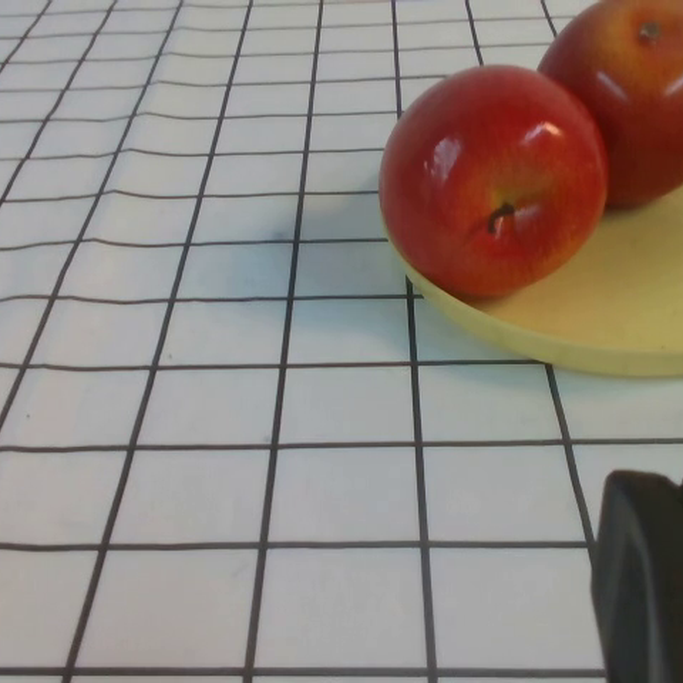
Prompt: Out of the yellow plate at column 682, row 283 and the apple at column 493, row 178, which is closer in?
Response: the apple

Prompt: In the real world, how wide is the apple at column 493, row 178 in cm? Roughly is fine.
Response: 8 cm

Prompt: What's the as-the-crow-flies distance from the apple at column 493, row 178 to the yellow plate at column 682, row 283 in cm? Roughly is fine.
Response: 10 cm

